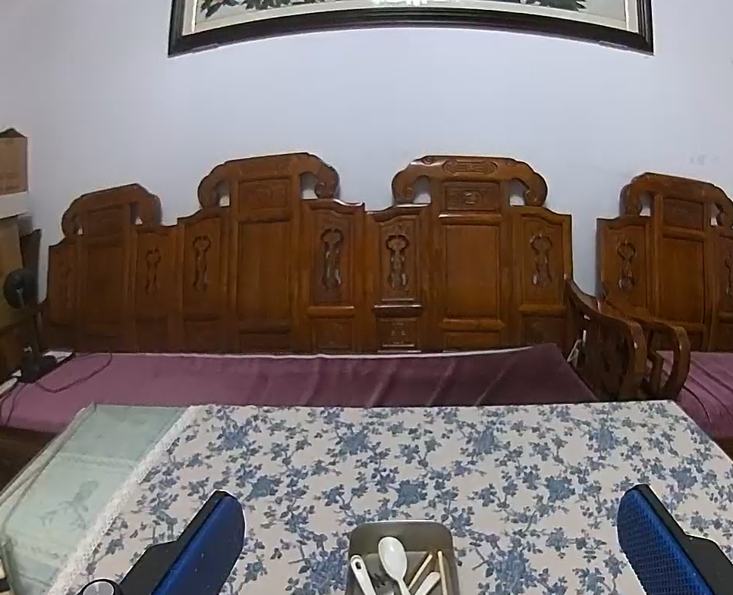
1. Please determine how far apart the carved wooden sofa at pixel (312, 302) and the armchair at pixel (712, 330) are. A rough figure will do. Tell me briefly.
About 149cm, straight-line.
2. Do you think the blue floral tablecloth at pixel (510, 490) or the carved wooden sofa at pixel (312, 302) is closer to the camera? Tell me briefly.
Pretty sure it's the blue floral tablecloth.
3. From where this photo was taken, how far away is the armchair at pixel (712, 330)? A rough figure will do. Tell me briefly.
141cm from the camera.
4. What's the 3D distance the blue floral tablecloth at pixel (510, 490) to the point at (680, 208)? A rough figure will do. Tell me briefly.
roughly 138cm
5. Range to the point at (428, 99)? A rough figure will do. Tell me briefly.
Maybe 151cm.
